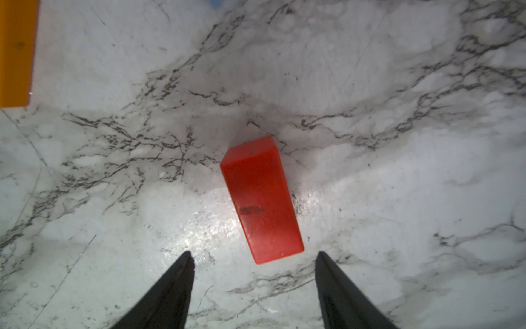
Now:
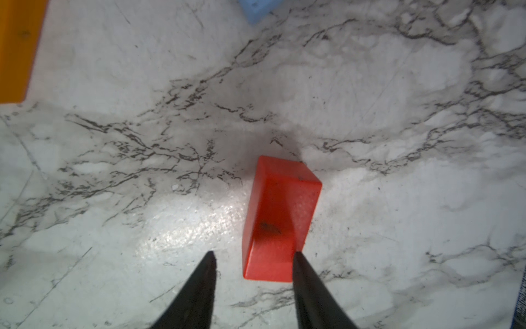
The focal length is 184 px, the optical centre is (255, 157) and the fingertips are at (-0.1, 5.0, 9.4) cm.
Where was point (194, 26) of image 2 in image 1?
[161, 19]
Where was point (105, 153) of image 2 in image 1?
[98, 146]
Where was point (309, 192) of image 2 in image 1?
[270, 170]
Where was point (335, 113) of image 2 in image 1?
[310, 88]
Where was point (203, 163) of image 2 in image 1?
[185, 150]
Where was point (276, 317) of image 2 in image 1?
[274, 304]
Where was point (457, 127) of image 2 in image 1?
[453, 90]
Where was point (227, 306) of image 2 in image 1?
[224, 292]
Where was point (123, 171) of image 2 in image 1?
[115, 162]
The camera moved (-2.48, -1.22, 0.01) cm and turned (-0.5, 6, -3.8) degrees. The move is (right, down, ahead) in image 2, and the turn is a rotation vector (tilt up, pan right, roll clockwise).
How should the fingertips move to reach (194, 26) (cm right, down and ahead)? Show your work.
Match in image 1: (161, 19)
Lens distortion: small
With the camera's turn undone = (161, 19) rotated by (0.5, -6, 3.8) degrees = (145, 1)
Disparity in x = 145 - 194 = -49 px
Pixels from centre = 145 - 255 = -110 px
Depth = (focal length · move right - pixels from centre · move ahead) / disparity = (184 · (-2.48) - (-110) · 0.01) / (-49) = (-456.32 - (-1.1)) / (-49) = -455.22 / (-49) = 9.3 cm
Right of the camera ≈ -3.1 cm
Down from the camera ≈ -6.2 cm
Offset = (right, down, depth) - fingertips = (-3.1, -6.2, 9.3) - (-0.1, 5.0, 9.4) = (-3.0, -11.2, -0.1) cm
Is that point where the fingertips would close? no
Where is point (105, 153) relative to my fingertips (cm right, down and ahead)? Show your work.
Match in image 1: (98, 146)
Lens distortion: small
With the camera's turn undone = (98, 146) rotated by (0.5, -6, 3.8) degrees = (62, 131)
Disparity in x = 62 - 105 = -43 px
Pixels from centre = 62 - 255 = -193 px
Depth = (focal length · move right - pixels from centre · move ahead) / disparity = (184 · (-2.48) - (-193) · 0.01) / (-43) = (-456.32 - (-1.93)) / (-43) = -454.39 / (-43) = 10.6 cm
Right of the camera = (x - centre x) · depth / focal length = (105 - 255) · 10.6 / 184 = -8.6 cm
Down from the camera = (y - centre y) · depth / focal length = (153 - 157) · 10.6 / 184 = -0.2 cm
Offset = (right, down, depth) - fingertips = (-8.6, -0.2, 10.6) - (-0.1, 5.0, 9.4) = (-8.5, -5.2, 1.2) cm
Is that point where the fingertips would close? no
